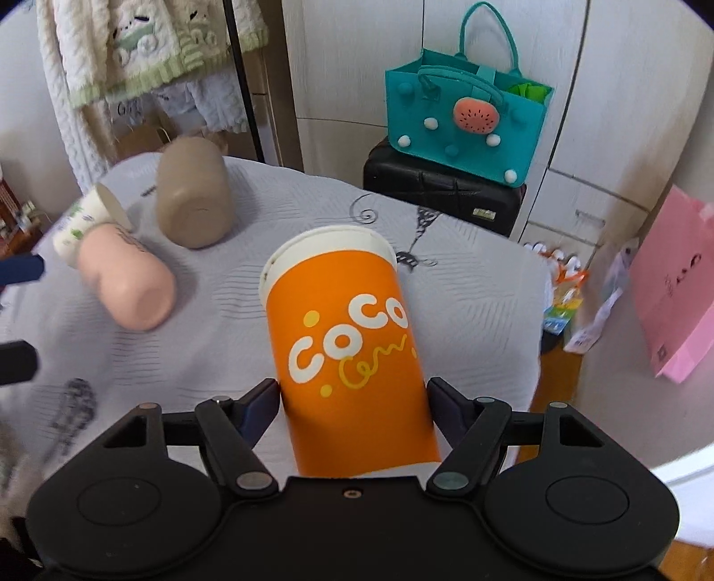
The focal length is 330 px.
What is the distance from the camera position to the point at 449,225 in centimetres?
29.3

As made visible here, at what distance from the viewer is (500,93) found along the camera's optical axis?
389mm

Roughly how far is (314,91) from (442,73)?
1.683 feet

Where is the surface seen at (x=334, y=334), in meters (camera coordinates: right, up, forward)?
(-0.006, -0.009, 0.126)

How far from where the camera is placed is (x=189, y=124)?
1.11m

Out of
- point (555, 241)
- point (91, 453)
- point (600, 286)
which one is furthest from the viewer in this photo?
point (555, 241)

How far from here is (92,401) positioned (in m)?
0.20

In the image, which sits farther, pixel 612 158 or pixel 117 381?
pixel 612 158

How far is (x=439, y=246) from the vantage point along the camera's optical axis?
27.9 cm

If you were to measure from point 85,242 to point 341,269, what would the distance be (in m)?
0.24

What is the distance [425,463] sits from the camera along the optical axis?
11.8 centimetres

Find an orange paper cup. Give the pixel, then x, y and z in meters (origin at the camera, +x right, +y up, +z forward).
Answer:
[348,344], at (-0.001, -0.013, 0.124)

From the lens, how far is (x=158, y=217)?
0.24 metres

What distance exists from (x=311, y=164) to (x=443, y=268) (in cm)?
81.8

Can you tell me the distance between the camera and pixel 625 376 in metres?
0.60

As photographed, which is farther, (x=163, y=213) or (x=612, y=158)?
(x=612, y=158)

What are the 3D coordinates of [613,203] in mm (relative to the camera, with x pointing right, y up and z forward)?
(697, 283, 643)

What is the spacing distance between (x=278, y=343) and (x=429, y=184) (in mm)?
585
